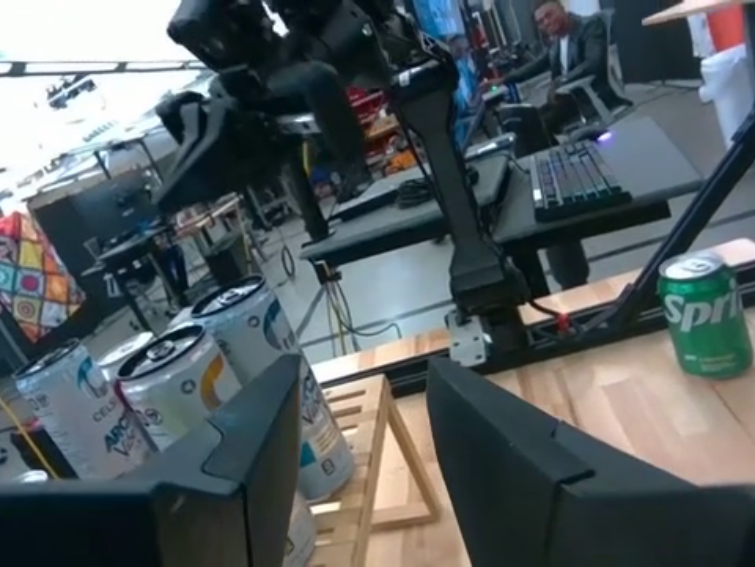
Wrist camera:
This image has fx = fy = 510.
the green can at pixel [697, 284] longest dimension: 133 mm
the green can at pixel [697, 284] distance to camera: 492 mm
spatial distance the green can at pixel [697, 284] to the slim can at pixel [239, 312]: 455 mm
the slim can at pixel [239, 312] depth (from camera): 313 mm
